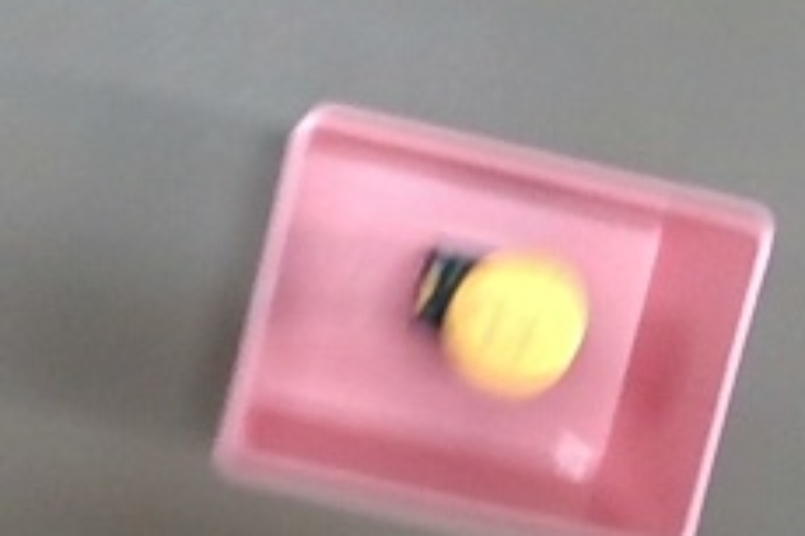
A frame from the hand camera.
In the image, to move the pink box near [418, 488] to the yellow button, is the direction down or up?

up

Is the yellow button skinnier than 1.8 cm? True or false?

False

